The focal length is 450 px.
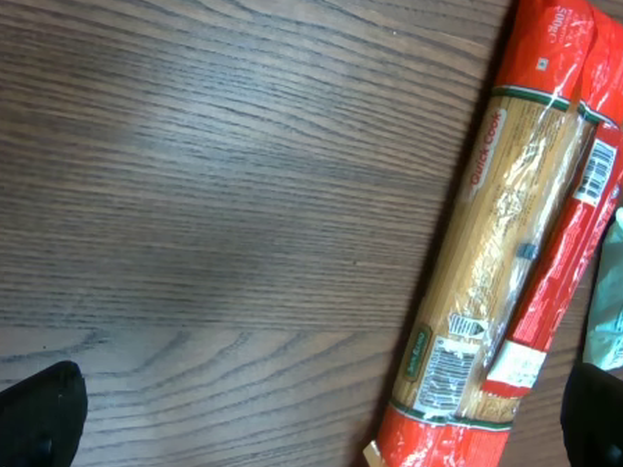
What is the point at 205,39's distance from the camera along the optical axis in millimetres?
191

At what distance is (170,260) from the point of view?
20.8cm

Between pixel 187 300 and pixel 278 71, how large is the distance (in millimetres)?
115

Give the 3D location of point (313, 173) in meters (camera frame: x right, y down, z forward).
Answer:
(0.001, -0.030, 0.222)

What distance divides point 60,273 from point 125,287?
2.7 cm

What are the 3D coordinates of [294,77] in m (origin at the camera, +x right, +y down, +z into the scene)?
(-0.008, -0.072, 0.208)

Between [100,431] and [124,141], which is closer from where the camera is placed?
[124,141]

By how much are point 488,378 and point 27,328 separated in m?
0.232

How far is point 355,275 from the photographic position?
0.245 metres

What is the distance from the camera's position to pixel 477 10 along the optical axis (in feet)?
0.764

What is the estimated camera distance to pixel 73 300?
197mm

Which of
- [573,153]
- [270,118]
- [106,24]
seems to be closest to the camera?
[106,24]

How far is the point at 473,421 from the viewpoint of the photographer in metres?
0.260

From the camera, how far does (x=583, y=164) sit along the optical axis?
9.13 inches

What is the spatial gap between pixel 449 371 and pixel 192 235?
0.512ft

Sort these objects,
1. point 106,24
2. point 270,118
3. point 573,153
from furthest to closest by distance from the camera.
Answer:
point 573,153 → point 270,118 → point 106,24

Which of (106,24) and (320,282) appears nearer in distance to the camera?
(106,24)

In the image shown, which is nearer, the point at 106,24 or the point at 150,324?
the point at 106,24

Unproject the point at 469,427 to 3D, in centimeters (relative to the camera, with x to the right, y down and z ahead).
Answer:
(9.1, 11.2, 26.0)

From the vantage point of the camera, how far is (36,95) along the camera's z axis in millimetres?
175

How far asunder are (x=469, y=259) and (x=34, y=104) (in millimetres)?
212

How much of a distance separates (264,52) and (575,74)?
0.512 ft

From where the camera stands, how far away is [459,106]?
24.2cm
